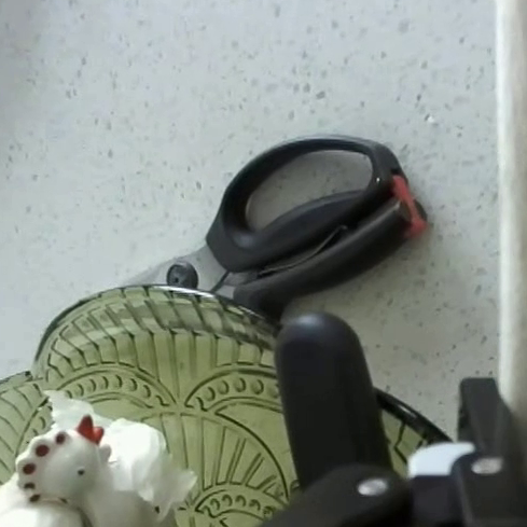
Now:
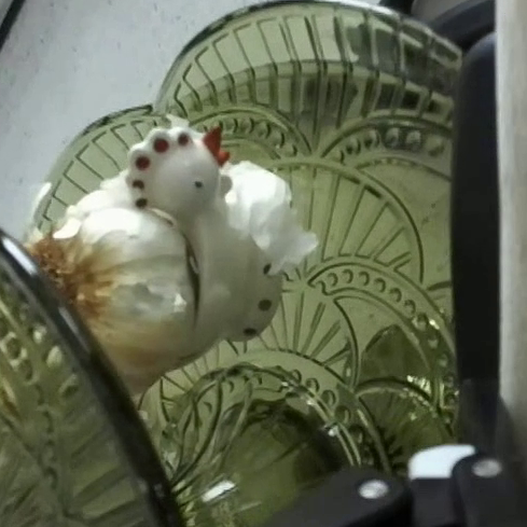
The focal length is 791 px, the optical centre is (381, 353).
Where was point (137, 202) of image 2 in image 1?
[31, 499]
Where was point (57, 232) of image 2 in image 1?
out of view
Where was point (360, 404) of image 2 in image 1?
out of view
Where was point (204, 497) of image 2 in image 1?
out of view
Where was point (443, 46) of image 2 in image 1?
[260, 324]
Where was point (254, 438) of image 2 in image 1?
out of view
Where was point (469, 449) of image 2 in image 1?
on the gripper
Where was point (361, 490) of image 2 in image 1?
on the gripper
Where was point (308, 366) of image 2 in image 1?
out of view
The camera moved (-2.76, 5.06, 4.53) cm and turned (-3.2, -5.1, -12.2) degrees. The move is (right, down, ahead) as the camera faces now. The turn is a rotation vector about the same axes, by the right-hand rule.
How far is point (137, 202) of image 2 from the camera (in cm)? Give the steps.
Same point in image 1: (31, 499)
Lens distortion: small
Without the rotation = (31, 499) rotated by (3.2, 5.1, 12.2) degrees = (96, 383)
Shift in y = 383 − 202 = 181 px
Pixels from centre = 383 − 353 = 30 px
Depth = (focal length × move down − pixels from centre × move ahead) ÷ shift = (791 × 5.06 − 30 × 4.53) ÷ 181 = (4002.46 − 135.9) ÷ 181 = 3866.56 ÷ 181 = 21.4 cm
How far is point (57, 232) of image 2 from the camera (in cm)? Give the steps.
Same point in image 1: out of view, so can't triangulate
Depth ≈ 20.8 cm
